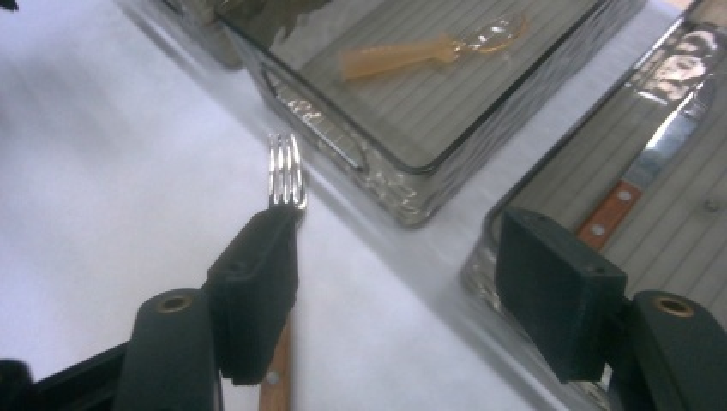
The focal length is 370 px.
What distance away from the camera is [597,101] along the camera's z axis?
240mm

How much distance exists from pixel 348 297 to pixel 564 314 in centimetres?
14.9

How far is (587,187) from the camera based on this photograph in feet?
0.717

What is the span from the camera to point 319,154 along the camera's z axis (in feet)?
0.811

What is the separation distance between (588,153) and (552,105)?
4.1 cm

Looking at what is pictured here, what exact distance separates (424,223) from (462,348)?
0.071 meters

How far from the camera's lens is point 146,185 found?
251 millimetres

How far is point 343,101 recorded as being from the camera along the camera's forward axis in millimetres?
260

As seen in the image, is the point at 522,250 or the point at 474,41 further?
the point at 474,41

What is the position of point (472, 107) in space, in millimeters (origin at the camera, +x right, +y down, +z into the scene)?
(73, -66, 249)

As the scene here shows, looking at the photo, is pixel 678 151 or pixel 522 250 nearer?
pixel 522 250

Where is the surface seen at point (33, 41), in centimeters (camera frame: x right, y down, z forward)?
(-28.3, -14.1, 31.8)

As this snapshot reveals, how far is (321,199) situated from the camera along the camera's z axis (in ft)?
0.771

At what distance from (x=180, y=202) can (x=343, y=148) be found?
0.118 metres

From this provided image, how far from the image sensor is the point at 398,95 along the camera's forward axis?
0.846 ft

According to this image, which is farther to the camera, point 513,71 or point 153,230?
point 513,71

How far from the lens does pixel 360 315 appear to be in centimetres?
20.5

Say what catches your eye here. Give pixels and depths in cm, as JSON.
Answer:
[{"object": "knife", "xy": [659, 168], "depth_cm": 21.9}]
